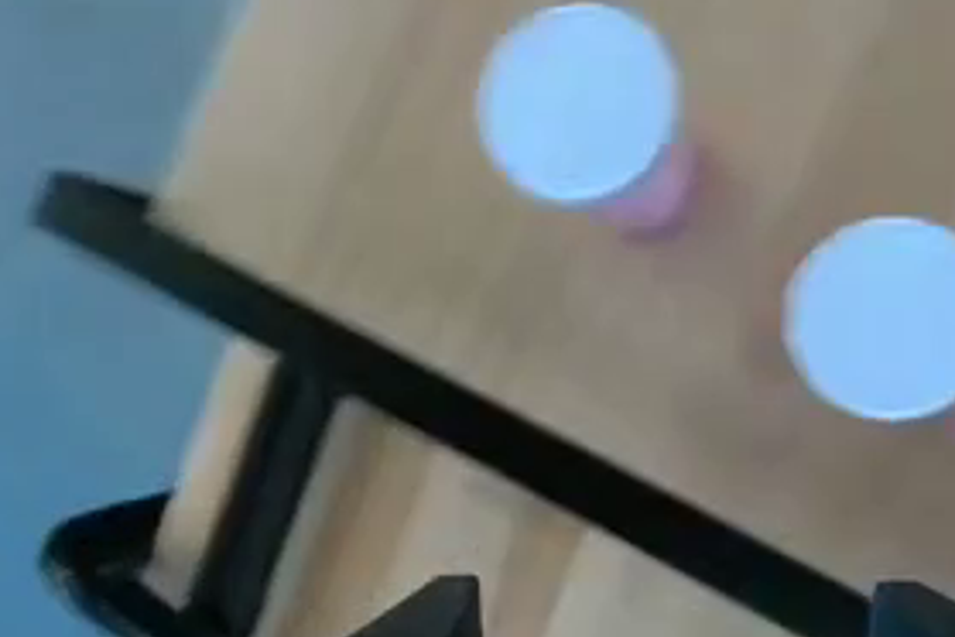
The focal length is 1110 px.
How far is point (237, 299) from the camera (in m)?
0.191
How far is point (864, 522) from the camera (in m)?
0.205
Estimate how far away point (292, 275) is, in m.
0.223
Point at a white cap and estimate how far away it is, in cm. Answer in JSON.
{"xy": [898, 327], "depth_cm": 14.3}
